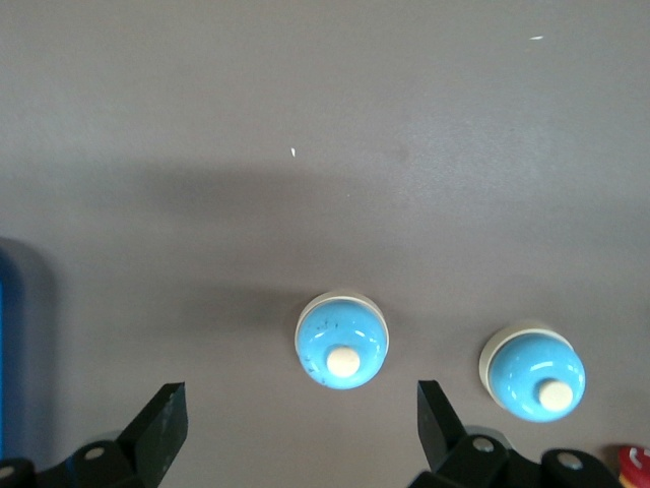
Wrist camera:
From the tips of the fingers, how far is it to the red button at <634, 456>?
around 27.3 cm
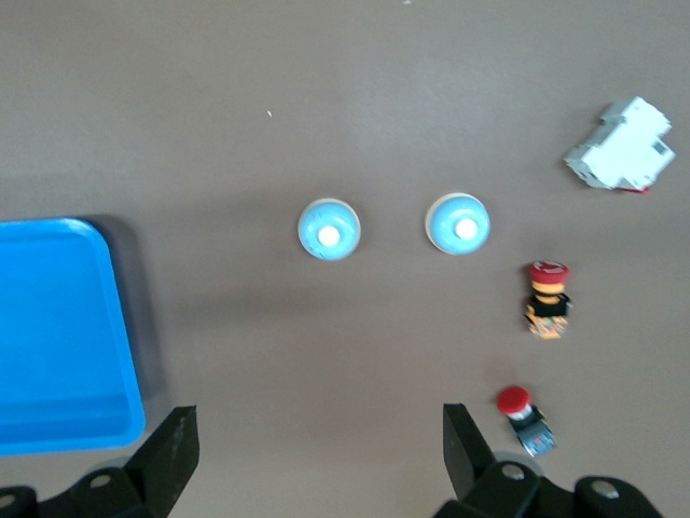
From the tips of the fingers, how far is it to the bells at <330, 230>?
around 25.2 cm
